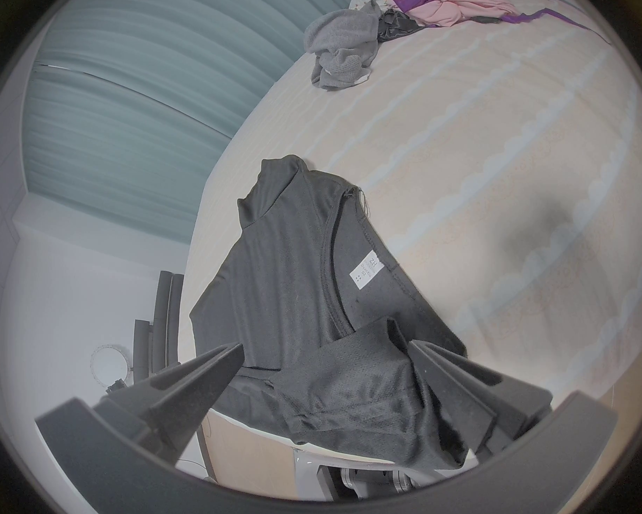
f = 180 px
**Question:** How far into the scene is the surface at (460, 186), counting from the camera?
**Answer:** 119 mm

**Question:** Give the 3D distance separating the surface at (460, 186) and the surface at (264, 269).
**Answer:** 258 mm

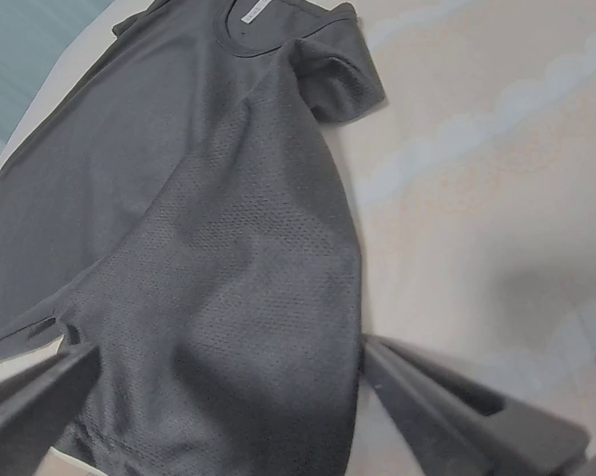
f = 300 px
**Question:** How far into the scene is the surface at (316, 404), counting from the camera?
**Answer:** 86 mm

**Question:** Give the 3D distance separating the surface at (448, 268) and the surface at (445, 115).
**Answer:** 59 mm

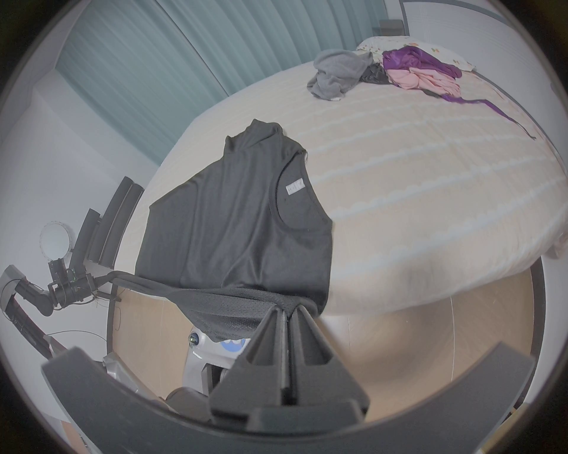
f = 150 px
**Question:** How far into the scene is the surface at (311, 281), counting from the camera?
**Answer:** 182 mm

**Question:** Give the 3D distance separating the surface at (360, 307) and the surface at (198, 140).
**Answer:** 887 mm

